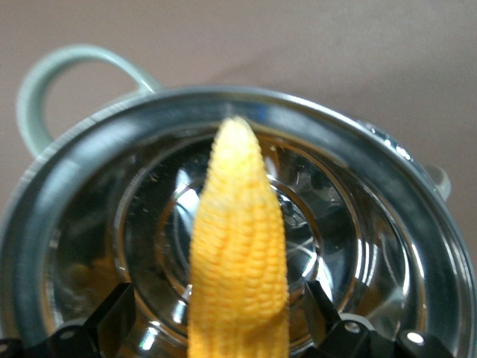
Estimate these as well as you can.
Say the move that gets the fingers lined up with the yellow corn. (in cm)
=> right 1.0 cm, up 4.6 cm
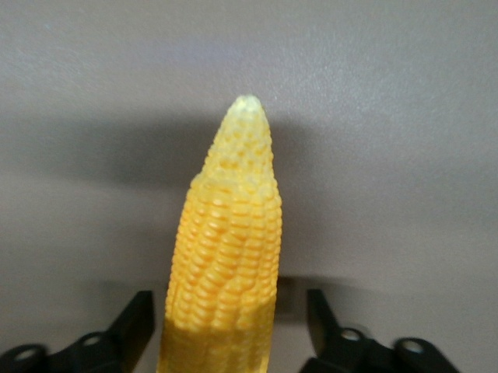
Say the move that gets the fingers lined up with the corn. (in cm)
=> right 0.4 cm, up 5.3 cm
